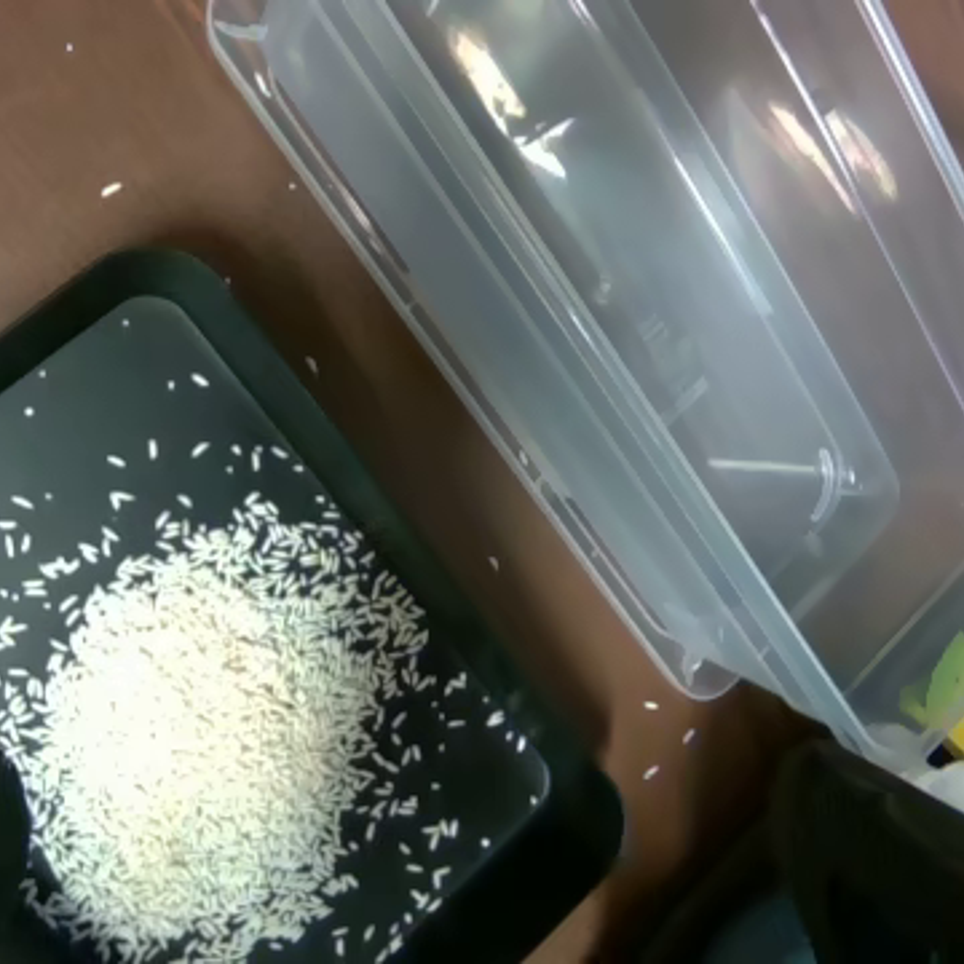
Measured along the approach axis, the fingertips are short of the black tray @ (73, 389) by 19.5cm.
Laterally, the black tray lies away from the gripper tips by 10.3cm to the left.
